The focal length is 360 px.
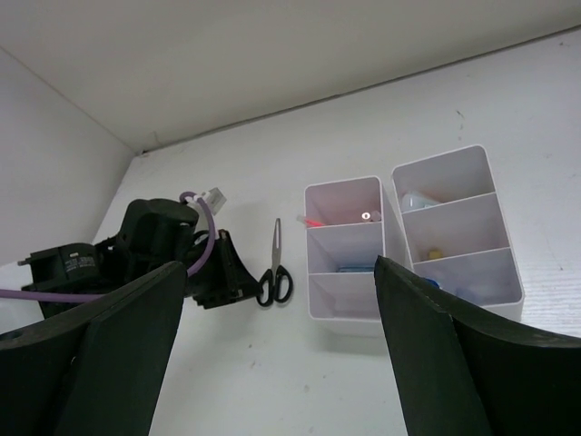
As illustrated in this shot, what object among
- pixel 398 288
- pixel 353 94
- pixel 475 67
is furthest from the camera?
pixel 353 94

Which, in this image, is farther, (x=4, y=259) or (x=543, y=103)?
(x=4, y=259)

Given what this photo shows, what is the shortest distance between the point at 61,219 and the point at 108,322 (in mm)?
918

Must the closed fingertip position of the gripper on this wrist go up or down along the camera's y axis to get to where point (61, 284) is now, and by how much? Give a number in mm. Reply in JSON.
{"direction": "down", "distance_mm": 40}

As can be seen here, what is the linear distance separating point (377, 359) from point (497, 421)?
39.1cm

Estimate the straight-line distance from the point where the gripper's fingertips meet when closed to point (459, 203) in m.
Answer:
0.28

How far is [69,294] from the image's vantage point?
32.9 cm

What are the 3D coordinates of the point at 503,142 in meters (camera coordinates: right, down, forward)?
(0.296, -0.110, 0.499)

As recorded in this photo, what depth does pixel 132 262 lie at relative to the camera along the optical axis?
36.7 centimetres

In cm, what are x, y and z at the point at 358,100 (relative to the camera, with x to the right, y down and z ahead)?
(12.6, -23.0, 68.4)

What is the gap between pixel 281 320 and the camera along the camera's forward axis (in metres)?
0.51

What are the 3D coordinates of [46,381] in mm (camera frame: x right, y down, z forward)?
(-46, 30, 66)

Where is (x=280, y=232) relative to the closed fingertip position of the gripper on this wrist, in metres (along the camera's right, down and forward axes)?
(-0.015, 0.000, 0.453)

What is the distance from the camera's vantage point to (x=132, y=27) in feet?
2.24

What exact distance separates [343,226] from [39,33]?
30.25 inches

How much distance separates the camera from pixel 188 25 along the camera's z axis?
25.91 inches

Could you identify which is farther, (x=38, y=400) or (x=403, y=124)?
(x=403, y=124)

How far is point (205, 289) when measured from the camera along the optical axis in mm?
448

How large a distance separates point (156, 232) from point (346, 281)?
0.711ft

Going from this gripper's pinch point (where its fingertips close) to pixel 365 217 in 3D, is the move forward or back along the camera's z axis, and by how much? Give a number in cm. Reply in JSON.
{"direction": "forward", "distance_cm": 25.1}

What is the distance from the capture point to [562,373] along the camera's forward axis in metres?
0.05

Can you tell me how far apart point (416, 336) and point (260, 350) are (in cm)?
43.8

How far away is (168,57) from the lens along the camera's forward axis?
2.389ft

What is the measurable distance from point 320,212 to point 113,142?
2.607ft

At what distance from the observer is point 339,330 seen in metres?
0.44

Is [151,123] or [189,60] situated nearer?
[189,60]

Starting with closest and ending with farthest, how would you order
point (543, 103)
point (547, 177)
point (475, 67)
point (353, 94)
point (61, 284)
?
point (61, 284)
point (547, 177)
point (543, 103)
point (475, 67)
point (353, 94)
